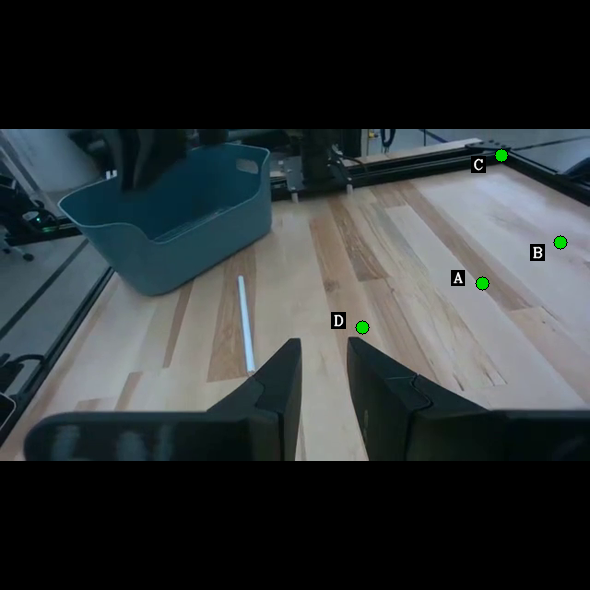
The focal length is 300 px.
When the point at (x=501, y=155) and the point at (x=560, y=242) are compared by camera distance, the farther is the point at (x=501, y=155).
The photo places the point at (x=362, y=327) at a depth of 31.9cm.
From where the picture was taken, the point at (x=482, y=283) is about 34.6cm away.
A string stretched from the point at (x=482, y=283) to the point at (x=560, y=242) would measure 14.1cm.
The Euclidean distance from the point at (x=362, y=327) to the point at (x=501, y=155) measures 53.1cm.
